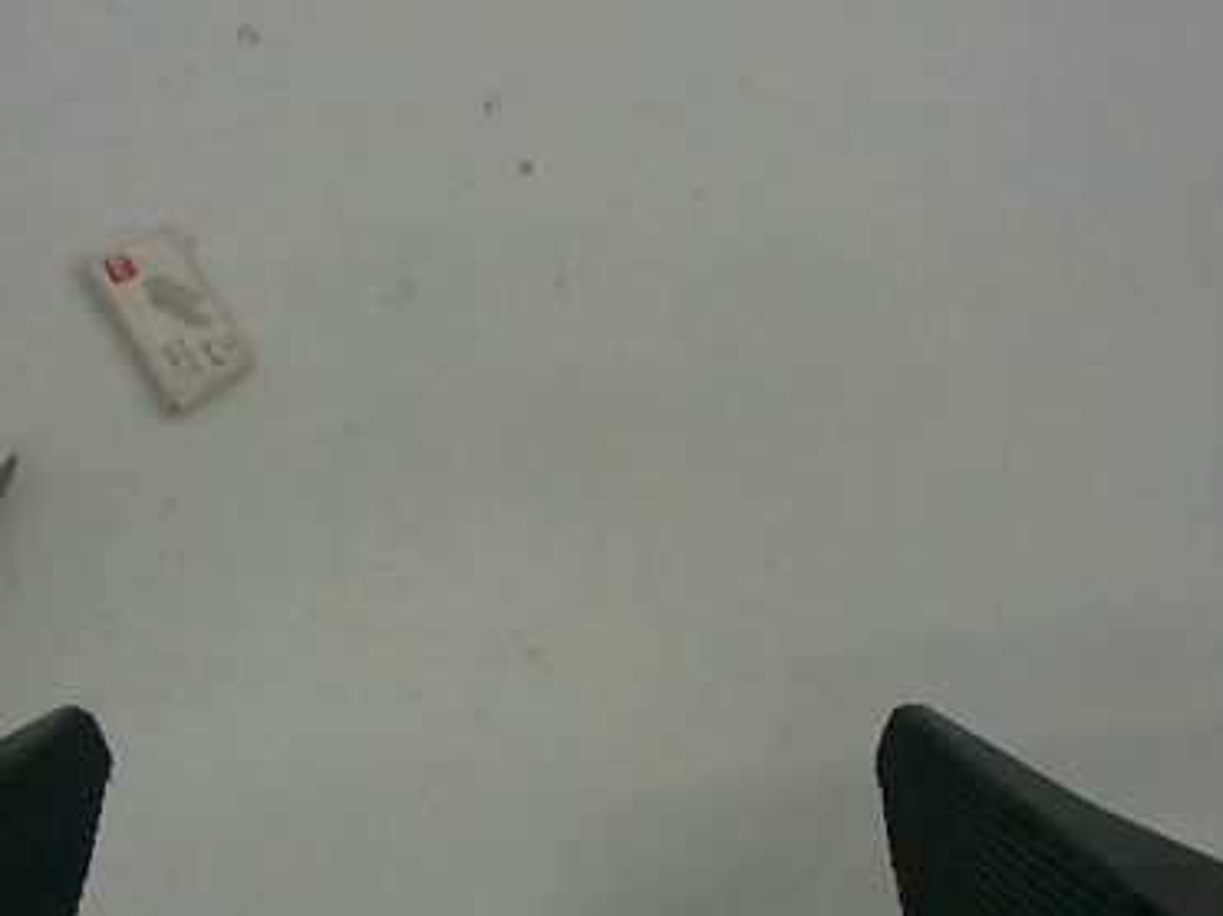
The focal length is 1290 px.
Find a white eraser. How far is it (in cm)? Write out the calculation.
Location: (192, 354)
Opposite edges: (126, 239), (216, 389)
Apparent size = √((216 - 126)² + (389 - 239)²) = 175 px
Physical size ≈ 5.6 cm
Distance from the camera = focal length · physical size / apparent size = 1290 · 5.6 / 175 = 41.3 cm
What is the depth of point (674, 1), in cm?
51.8
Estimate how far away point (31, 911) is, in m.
0.129
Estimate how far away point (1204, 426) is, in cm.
57.3
